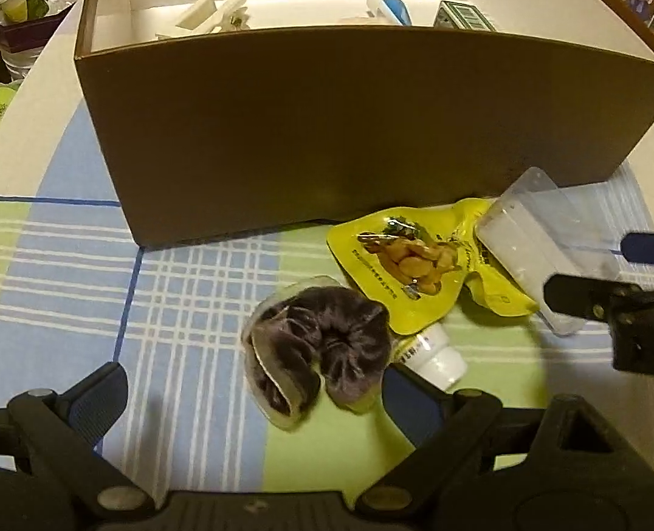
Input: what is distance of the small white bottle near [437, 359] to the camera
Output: 7.5 inches.
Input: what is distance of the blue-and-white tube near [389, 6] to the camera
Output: 12.5 inches.
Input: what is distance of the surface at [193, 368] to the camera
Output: 7.6 inches.
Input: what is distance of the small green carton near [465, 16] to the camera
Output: 10.9 inches.
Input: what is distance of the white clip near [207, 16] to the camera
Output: 11.6 inches.
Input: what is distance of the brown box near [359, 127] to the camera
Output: 7.2 inches.
